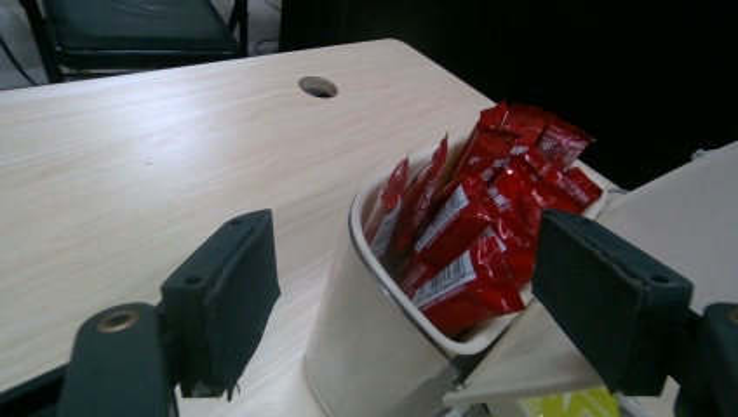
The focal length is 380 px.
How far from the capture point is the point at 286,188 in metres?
0.334

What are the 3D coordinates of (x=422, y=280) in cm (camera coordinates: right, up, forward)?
(2.3, -3.2, 16.7)

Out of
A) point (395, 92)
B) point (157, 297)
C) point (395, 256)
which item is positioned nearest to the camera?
point (395, 256)

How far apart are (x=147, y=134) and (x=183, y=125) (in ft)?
0.108

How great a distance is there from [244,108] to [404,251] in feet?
0.961

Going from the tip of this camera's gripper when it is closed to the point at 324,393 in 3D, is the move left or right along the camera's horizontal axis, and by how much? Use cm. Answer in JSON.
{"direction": "left", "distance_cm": 3.5}

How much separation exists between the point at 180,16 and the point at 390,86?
76.0 centimetres

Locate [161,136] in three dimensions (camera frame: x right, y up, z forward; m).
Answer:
(-0.185, 0.065, 0.334)

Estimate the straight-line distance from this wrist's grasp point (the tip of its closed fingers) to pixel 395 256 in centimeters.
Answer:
6.5

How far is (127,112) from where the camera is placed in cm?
34.2

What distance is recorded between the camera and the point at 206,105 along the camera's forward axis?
381 millimetres

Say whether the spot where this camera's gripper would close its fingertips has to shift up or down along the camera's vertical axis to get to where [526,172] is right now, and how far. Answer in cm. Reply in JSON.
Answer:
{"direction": "up", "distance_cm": 2.5}

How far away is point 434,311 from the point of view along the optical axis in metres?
0.141

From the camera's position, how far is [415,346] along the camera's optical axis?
0.127m

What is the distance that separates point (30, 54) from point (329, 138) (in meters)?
1.209

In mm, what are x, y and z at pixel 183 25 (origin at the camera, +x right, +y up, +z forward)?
(-469, 465, 948)

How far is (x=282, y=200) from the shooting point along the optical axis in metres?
0.323

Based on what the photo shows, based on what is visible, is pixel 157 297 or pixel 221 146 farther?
pixel 221 146

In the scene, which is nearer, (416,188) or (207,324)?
(207,324)

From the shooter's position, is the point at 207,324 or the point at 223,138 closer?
the point at 207,324

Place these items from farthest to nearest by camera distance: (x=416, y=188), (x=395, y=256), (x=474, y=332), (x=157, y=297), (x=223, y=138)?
1. (x=223, y=138)
2. (x=157, y=297)
3. (x=395, y=256)
4. (x=416, y=188)
5. (x=474, y=332)

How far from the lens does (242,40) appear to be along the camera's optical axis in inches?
39.48

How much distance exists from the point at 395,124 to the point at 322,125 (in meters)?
0.095

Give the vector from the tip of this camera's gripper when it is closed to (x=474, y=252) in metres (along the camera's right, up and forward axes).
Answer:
(0.027, -0.008, 0.019)

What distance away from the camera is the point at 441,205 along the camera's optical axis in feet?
0.542

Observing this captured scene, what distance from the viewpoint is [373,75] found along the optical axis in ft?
1.732

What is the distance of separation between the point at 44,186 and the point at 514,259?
315mm
